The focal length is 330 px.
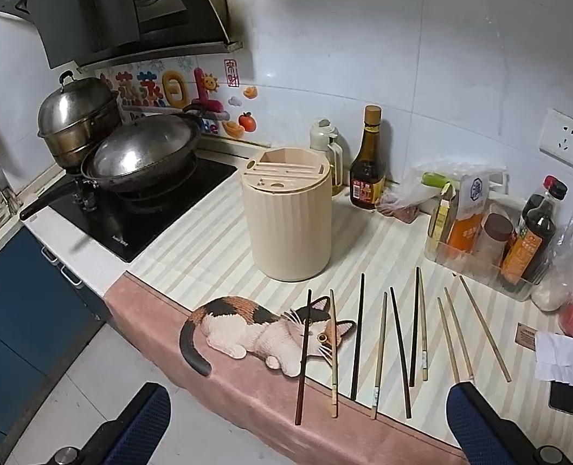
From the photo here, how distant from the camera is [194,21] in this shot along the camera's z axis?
0.620m

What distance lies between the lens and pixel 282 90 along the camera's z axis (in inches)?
29.61

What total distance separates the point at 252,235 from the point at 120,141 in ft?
1.510

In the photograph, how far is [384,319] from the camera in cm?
52.8

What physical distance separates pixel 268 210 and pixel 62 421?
4.861ft

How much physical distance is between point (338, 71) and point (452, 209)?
36.5cm

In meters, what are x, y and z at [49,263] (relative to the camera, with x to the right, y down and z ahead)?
(-0.965, 0.080, 1.102)

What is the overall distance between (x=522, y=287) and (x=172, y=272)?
694 mm

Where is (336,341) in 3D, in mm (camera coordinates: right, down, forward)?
(81, 174, 509)

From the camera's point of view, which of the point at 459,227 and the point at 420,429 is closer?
the point at 420,429

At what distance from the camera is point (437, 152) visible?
627mm

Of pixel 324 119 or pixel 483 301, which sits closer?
pixel 483 301

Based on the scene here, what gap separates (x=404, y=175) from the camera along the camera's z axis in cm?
71.3

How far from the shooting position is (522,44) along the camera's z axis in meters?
0.389

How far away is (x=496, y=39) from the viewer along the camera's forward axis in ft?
1.363

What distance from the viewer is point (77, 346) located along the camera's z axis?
4.369ft

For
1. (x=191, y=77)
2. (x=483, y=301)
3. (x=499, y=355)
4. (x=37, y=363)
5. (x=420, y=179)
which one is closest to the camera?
(x=499, y=355)

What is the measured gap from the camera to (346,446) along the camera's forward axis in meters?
0.382

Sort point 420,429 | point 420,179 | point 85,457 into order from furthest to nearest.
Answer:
point 420,179, point 420,429, point 85,457

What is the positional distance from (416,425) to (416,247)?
1.200 feet

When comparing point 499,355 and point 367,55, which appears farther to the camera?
point 367,55

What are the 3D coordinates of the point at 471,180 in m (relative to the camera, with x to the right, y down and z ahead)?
(0.321, -0.103, 0.517)

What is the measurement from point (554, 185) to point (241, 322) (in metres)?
0.578
